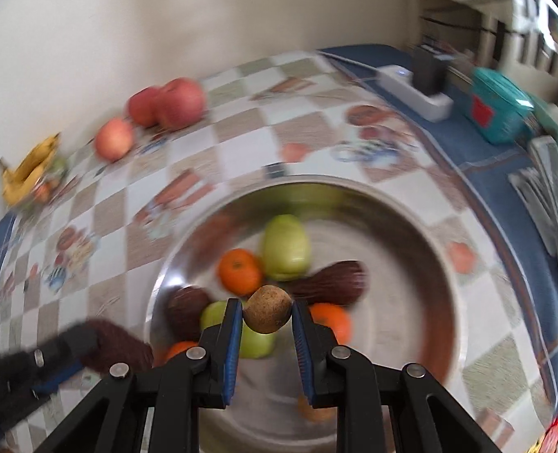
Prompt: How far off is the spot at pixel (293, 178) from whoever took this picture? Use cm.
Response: 20.6 cm

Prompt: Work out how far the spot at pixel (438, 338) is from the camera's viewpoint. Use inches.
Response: 5.3 in

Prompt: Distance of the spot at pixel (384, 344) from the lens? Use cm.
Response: 15.5 cm

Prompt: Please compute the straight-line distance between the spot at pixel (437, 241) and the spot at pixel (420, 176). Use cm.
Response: 9.5 cm

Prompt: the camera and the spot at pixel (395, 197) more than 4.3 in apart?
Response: Yes

